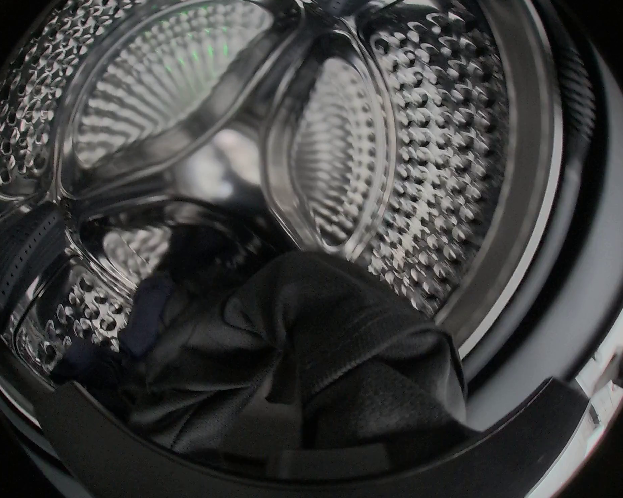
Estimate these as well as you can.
(1) What's the range from the camera to the spot at pixel (x=272, y=136) in m? A rough figure will do. Just the number.
Solution: 0.16
(2) Would you say the spot at pixel (x=268, y=105) lies more than 0.3 m from where the camera is? (yes/no)
Solution: No
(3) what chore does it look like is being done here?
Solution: loading or unloading laundry
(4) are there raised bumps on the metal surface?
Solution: yes, lots of them
(5) Give me the depth of the spot at pixel (x=420, y=186). Measure in m. A rough figure will do. Just the number.
Solution: 0.23
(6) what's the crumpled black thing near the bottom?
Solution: a piece of dark clothing
(7) Along the viewing direction, how far away is the drum at (x=442, y=144) in m? A rough figure will do. Just the number.
Solution: 0.17
